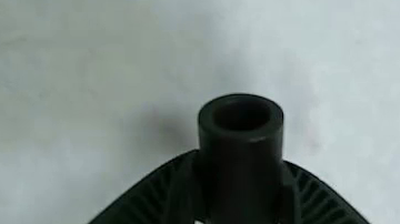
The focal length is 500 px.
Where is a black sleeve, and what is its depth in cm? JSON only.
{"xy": [242, 167], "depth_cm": 11.3}
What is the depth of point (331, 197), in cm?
11.3
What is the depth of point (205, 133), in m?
0.114
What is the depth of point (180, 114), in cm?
13.9
